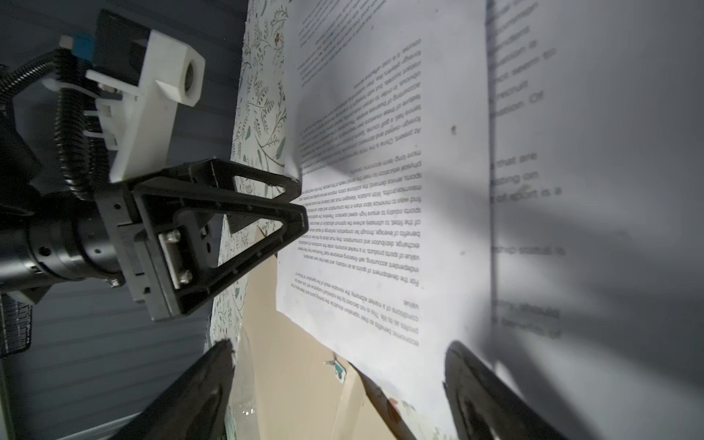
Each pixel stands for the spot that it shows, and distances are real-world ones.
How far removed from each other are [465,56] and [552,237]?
7.9cm

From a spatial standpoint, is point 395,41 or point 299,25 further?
point 299,25

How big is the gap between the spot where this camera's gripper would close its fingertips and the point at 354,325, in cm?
7.5

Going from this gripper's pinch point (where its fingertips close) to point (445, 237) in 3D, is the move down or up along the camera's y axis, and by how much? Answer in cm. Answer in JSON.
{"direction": "up", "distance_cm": 4.1}

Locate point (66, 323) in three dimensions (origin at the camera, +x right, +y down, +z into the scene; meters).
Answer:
(-0.571, 0.214, 0.514)

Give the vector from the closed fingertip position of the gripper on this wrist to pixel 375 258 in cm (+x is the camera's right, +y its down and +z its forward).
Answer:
(2.3, -2.5, 5.9)

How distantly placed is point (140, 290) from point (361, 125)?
0.517ft

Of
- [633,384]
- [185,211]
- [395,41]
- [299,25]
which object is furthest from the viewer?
[299,25]

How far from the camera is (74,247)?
0.476ft

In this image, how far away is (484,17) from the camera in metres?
0.10

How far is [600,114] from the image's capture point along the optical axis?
0.07 meters

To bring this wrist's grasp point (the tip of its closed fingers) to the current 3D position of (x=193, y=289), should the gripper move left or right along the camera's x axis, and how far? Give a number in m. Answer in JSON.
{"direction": "left", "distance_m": 0.074}

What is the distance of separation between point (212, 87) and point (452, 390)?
23.00 inches

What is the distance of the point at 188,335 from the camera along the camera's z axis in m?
0.68

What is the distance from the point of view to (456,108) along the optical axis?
0.11m

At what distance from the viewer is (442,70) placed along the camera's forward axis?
0.12 meters

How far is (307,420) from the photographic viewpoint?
8.26 inches

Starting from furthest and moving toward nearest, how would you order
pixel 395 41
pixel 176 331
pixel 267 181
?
1. pixel 176 331
2. pixel 267 181
3. pixel 395 41

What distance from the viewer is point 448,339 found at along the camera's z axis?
0.369 ft

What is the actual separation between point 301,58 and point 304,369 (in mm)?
276

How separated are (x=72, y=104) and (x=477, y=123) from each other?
21.0 cm

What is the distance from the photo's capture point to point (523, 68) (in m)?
0.09

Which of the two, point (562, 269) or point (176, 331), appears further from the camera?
point (176, 331)

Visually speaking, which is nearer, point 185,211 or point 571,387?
point 571,387

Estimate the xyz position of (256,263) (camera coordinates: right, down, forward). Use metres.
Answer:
(-0.048, 0.026, 0.142)

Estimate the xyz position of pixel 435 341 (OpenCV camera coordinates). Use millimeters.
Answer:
(46, 57, 117)

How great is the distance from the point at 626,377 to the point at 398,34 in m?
0.17
